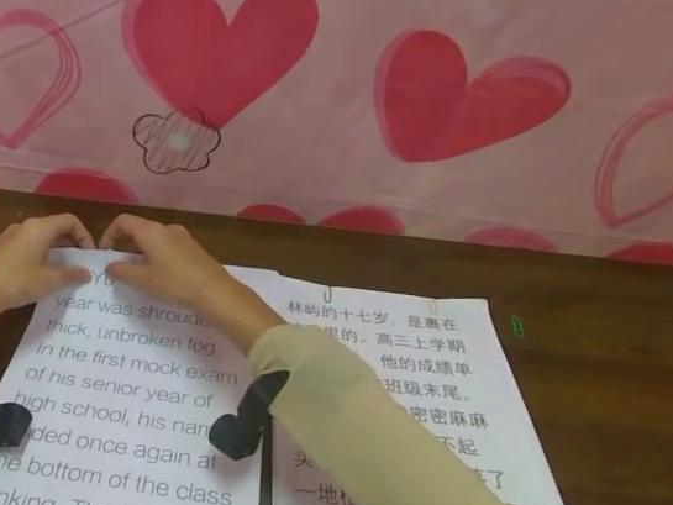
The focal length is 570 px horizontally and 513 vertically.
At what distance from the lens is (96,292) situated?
0.48 meters

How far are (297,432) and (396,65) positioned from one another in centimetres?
35.5

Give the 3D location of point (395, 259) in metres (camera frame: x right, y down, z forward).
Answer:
(0.060, 0.008, 0.646)

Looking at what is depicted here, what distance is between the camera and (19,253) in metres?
0.38

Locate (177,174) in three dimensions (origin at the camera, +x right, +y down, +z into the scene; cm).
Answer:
(-16.2, -9.1, 57.9)

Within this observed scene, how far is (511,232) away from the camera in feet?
2.23

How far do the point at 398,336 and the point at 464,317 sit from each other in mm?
74

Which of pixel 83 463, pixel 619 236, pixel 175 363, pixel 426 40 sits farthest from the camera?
pixel 619 236

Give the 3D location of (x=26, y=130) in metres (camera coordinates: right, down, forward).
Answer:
(-0.303, -0.137, 0.519)

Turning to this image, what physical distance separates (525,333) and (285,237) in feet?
0.84

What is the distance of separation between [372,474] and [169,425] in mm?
175

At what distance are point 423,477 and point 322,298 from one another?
0.876 feet

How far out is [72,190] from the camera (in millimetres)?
584

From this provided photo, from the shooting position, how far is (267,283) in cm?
56.1

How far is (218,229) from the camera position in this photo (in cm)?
63.8

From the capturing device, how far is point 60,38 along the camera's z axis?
17.88 inches

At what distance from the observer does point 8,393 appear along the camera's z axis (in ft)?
1.31

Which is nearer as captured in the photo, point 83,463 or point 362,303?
point 83,463

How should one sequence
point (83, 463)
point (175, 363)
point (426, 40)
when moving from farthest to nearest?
point (426, 40) > point (175, 363) > point (83, 463)

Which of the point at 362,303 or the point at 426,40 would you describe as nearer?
the point at 426,40

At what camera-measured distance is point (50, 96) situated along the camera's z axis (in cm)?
49.3

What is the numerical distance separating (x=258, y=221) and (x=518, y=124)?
26.8cm

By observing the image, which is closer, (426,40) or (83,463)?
(83,463)
